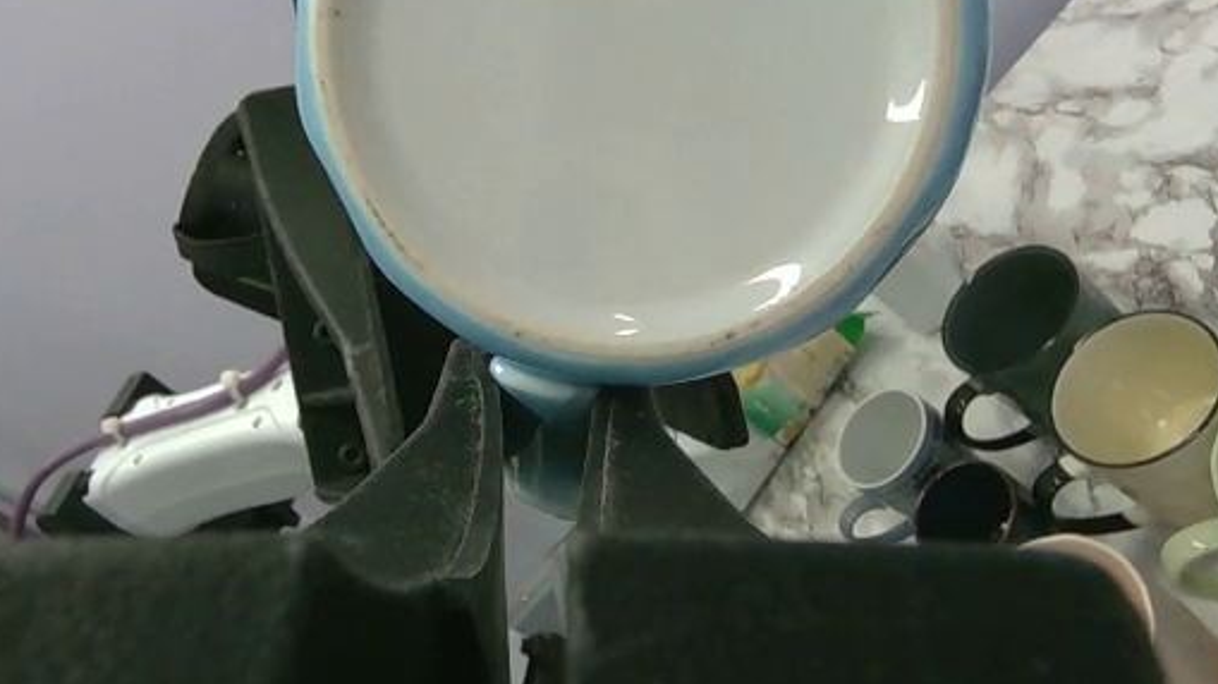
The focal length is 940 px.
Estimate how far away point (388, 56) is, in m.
0.110
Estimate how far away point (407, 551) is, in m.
0.071
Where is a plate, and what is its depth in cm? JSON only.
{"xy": [647, 20], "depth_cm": 10.6}
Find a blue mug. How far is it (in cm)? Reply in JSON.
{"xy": [896, 450], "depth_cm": 58.2}
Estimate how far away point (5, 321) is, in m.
0.759
